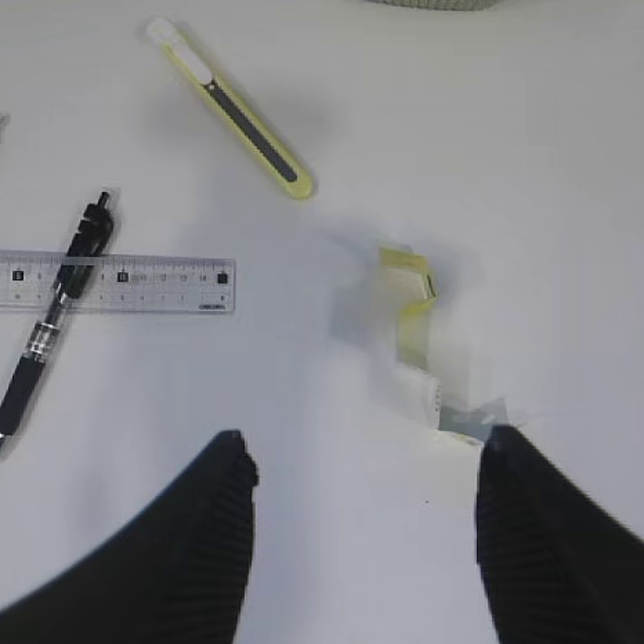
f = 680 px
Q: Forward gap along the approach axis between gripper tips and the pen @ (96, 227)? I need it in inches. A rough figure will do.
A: Approx. 10 in.
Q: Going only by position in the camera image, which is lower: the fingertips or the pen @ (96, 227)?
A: The fingertips.
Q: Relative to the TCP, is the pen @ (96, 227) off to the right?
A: No.
